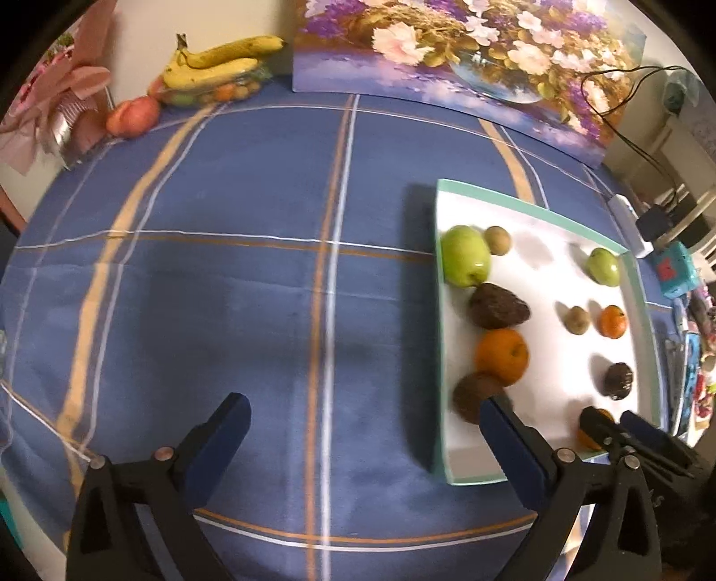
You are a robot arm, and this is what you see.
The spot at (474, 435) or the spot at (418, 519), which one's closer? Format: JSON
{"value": "spot at (418, 519)"}
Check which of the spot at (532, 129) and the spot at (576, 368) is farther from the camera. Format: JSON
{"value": "spot at (532, 129)"}
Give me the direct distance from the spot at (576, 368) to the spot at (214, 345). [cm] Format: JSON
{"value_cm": 29.5}
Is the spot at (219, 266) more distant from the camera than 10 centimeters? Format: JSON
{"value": true}
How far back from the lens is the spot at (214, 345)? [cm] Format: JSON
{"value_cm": 16.8}
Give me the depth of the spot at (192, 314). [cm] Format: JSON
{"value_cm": 17.4}
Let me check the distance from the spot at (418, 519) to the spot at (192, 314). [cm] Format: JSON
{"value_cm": 21.1}
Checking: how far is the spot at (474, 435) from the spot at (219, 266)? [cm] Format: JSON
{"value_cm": 22.2}
